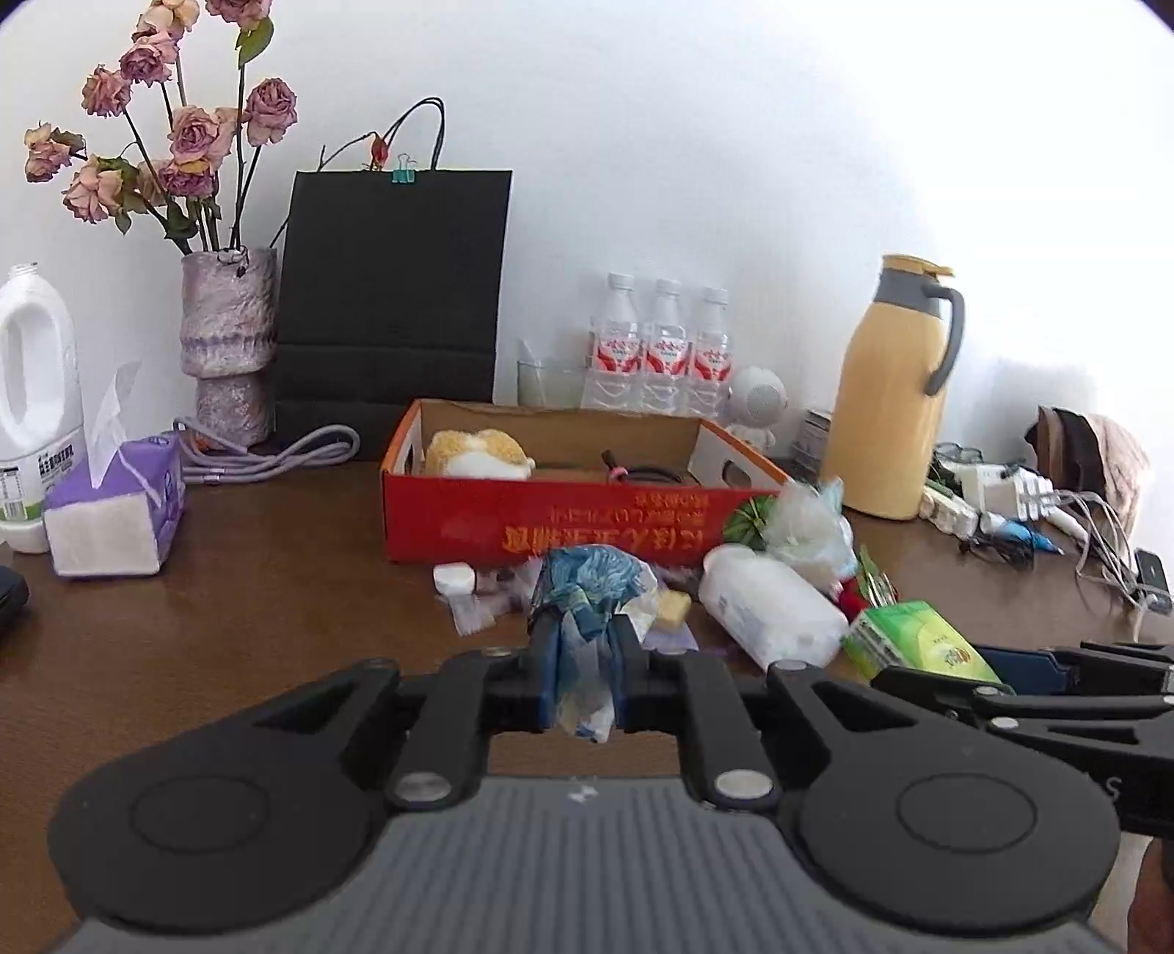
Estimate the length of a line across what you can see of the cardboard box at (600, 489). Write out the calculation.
Actual size: about 27.5 cm
Edges: (381, 479), (751, 496)
Size in the image = sqrt((751 - 381)^2 + (496 - 479)^2) = 370 px
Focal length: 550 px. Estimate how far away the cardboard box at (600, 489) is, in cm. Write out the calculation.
Depth = focal length * actual size / size in the image = 550 * 27.5 / 370 = 40.9 cm
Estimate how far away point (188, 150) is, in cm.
34.5
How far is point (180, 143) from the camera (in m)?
0.335
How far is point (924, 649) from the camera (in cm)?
16.0
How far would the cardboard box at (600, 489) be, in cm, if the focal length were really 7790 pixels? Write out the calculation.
Depth = focal length * actual size / size in the image = 7790 * 27.5 / 370 = 579.0 cm
